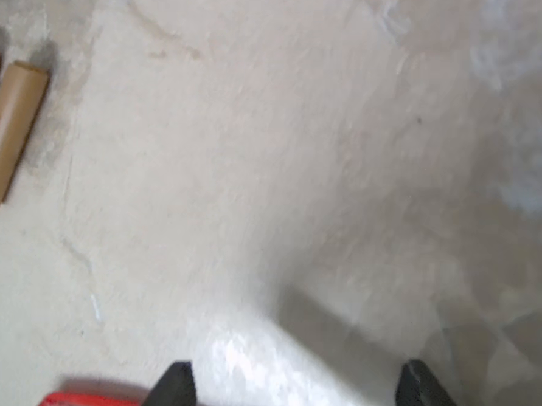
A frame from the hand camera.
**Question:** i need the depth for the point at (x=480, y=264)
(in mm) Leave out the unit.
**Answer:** 91

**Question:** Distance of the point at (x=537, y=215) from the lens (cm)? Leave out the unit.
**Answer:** 8.4

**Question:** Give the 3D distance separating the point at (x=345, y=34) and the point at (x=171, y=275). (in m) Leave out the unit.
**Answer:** 0.085

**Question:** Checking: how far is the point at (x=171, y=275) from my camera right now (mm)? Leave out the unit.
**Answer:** 134

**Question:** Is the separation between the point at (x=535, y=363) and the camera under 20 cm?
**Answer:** Yes

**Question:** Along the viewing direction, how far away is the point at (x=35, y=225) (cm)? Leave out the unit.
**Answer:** 16.3

